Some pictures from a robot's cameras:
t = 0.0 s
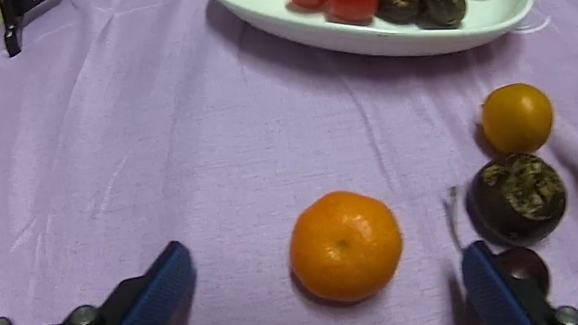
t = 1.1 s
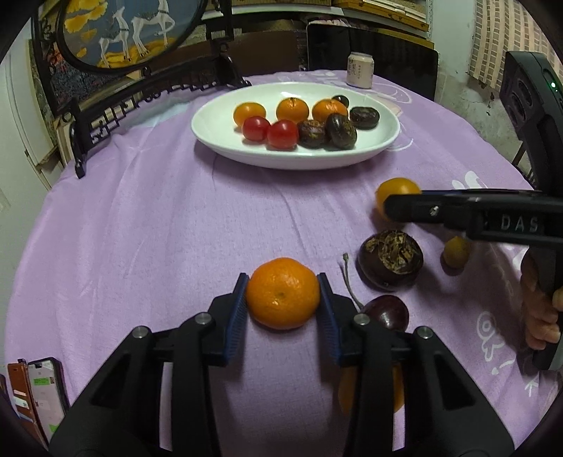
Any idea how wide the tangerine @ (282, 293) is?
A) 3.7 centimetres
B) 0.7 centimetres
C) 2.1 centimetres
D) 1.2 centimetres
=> A
